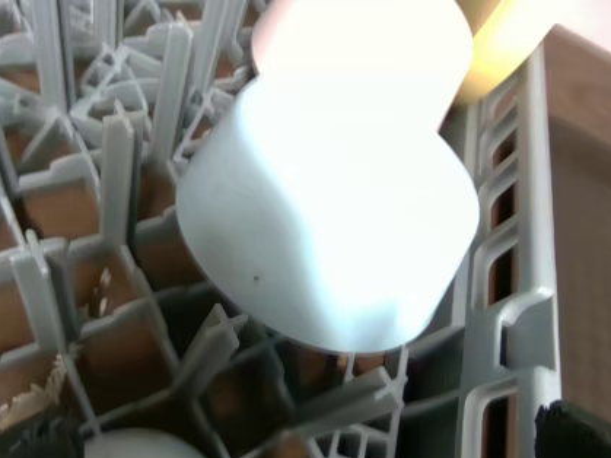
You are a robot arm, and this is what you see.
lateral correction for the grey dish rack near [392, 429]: right
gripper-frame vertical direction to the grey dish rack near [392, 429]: down
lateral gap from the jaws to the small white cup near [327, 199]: right: 8 millimetres
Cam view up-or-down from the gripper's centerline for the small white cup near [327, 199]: up
